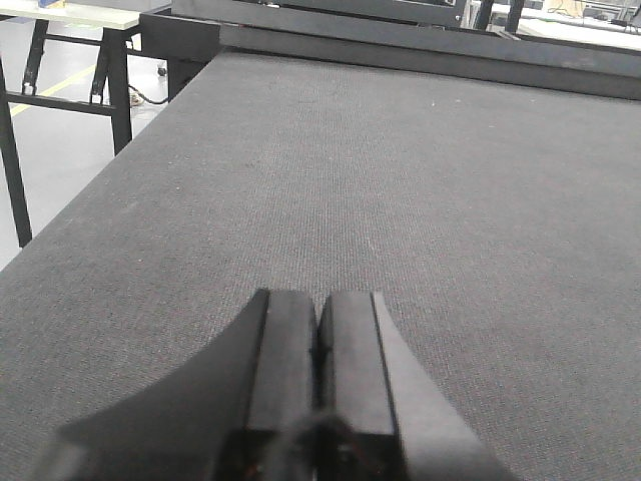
Input: How far from the camera would you say the surface at 147,193 is?
a. 0.422 m
b. 0.258 m
Output: a
Input: Which is the far one, the surface at 128,354 or the surface at 569,232?
a. the surface at 128,354
b. the surface at 569,232
Output: b
Input: The surface at 334,107 — depth?
a. 1.070 m
b. 1.581 m
c. 0.724 m
Output: c
Input: Find out if the surface at 602,443 is farther than 0.17 m from the camera
a. Yes
b. No
Output: a
